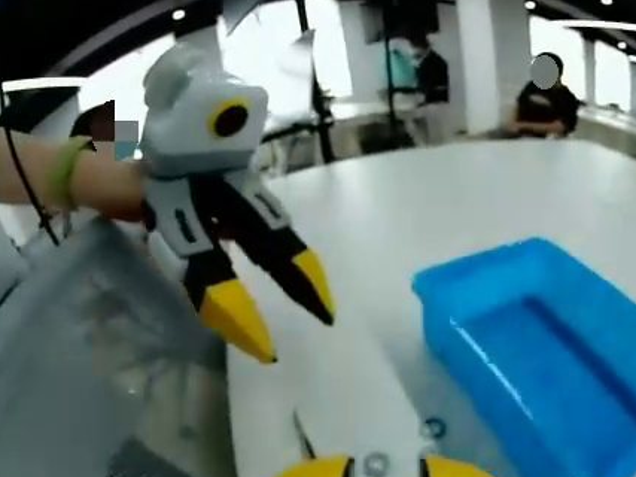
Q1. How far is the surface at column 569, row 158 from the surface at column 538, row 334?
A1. It's about 26.9 inches.

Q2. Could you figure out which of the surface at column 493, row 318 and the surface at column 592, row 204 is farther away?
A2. The surface at column 592, row 204 is farther.

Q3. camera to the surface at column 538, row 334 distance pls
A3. 7.1 inches.

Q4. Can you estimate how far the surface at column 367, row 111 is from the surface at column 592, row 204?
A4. That's roughly 81.0 inches.

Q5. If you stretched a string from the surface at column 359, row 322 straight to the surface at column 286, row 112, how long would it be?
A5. The distance is about 31.3 inches.

